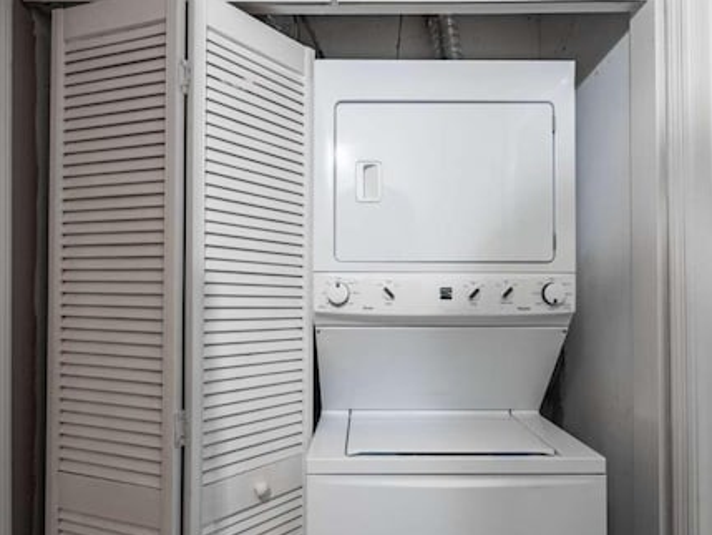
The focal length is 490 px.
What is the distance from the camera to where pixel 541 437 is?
1437mm

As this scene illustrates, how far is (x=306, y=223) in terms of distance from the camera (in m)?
1.57

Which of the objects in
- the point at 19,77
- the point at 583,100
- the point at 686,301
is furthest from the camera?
the point at 583,100

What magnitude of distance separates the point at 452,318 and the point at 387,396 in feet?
1.26

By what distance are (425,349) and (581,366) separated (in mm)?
589

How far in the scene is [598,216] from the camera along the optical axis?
1.64 m

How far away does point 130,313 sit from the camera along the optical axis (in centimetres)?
132

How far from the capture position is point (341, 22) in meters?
2.02

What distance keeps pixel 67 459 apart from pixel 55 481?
0.23ft

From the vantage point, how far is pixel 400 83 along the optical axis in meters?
1.60

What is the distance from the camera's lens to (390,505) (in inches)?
49.7

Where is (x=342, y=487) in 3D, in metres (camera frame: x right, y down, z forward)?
(-0.03, 0.59, 1.27)

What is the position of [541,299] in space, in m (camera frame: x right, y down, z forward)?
(0.59, 0.10, 1.53)

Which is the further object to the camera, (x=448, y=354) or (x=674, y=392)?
(x=448, y=354)

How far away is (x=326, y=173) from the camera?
1.58 metres

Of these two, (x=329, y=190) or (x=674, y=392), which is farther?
(x=329, y=190)

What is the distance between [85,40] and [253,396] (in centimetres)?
110

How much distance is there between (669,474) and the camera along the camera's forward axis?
1.23 metres

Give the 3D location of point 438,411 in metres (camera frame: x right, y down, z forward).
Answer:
(0.30, 0.51, 1.70)

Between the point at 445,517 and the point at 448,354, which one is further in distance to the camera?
the point at 448,354

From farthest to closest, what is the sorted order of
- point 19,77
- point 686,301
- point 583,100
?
point 583,100 > point 19,77 > point 686,301

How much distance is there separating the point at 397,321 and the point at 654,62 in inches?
40.0

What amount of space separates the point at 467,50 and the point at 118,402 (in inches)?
69.7
